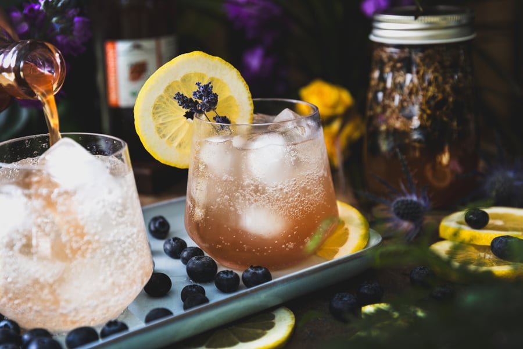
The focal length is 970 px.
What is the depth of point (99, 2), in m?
0.77
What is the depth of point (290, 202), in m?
0.56
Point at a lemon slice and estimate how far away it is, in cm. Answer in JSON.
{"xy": [172, 117], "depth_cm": 58.2}
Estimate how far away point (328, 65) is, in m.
0.84
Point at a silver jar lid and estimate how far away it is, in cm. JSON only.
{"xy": [422, 25], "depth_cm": 64.4}
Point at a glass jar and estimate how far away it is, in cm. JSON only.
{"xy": [422, 102], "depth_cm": 66.2}
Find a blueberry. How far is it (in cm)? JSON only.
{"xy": [344, 306], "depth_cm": 53.0}
